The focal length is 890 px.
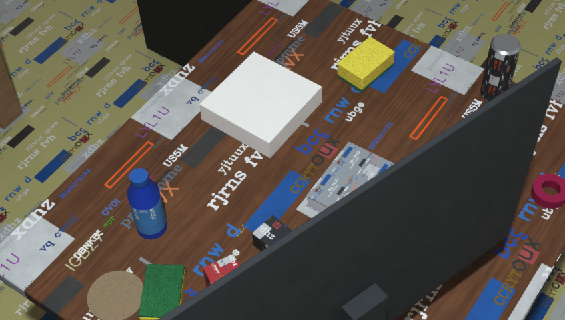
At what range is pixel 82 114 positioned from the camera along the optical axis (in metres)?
2.617

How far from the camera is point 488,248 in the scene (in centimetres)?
132.3

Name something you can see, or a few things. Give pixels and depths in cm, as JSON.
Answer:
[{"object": "sponge", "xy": [161, 290], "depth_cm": 141.1}, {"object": "can", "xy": [500, 65], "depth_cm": 159.2}, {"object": "box", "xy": [261, 104], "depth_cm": 162.8}]

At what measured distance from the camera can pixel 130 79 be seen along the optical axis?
269.9cm

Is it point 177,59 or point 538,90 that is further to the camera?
point 177,59

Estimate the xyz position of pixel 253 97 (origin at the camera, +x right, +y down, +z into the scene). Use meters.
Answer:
(-0.053, -0.116, 1.640)

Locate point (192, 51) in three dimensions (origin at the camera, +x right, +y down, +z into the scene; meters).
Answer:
(-0.264, -0.319, 2.627)

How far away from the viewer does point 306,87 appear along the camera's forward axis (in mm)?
1652

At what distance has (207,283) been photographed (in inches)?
55.62

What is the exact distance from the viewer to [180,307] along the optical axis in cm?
86.2

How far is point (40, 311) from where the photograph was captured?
221.8 centimetres

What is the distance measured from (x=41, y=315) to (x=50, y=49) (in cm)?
94.1

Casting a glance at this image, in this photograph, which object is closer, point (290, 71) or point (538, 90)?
point (538, 90)

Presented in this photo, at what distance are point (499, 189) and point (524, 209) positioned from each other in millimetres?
354

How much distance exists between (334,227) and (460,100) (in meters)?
0.801

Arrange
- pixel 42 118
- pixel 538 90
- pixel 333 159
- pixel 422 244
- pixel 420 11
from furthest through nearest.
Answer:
pixel 420 11, pixel 42 118, pixel 333 159, pixel 422 244, pixel 538 90

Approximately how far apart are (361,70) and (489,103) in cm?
68.5

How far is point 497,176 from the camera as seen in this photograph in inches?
45.57
